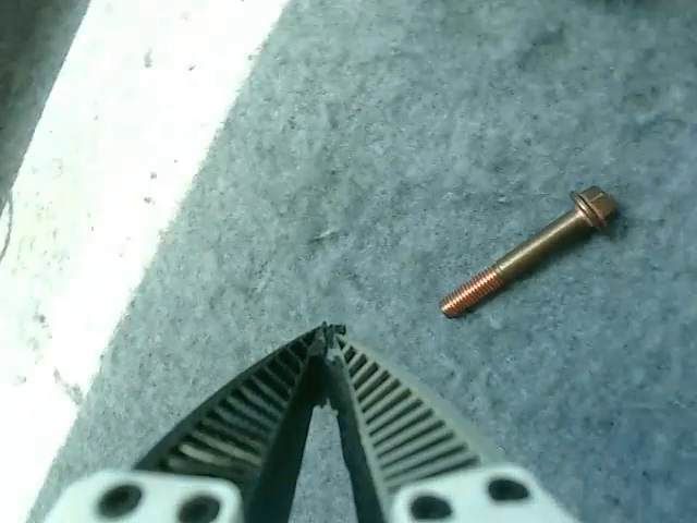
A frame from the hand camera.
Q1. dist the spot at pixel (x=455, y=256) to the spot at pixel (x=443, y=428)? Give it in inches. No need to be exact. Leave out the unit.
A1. 5

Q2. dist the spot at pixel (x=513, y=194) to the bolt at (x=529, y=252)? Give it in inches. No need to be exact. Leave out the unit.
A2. 1

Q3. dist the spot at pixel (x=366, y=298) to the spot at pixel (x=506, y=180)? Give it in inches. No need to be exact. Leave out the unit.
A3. 3

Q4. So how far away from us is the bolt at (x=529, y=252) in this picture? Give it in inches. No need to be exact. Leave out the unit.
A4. 8

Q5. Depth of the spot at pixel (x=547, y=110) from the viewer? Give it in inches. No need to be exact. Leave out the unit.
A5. 8

